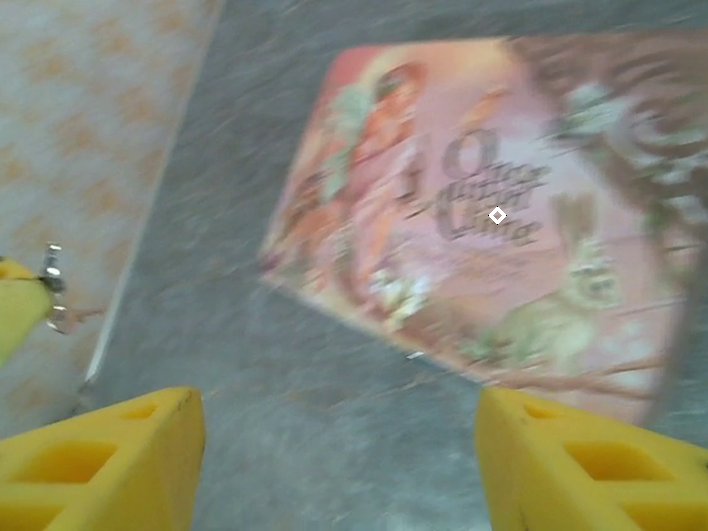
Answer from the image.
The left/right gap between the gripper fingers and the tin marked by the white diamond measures 0.08m to the right.
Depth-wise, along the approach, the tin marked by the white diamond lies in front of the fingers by 0.16m.
